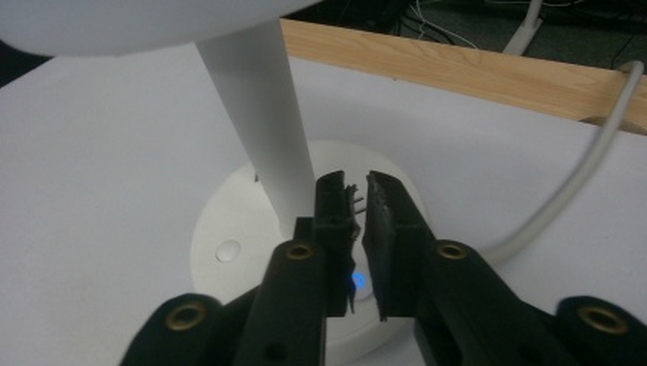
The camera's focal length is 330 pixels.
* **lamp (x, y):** [276, 157]
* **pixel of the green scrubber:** Not found.
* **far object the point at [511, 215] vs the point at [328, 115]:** The point at [328, 115].
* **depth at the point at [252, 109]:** 0.099 m.
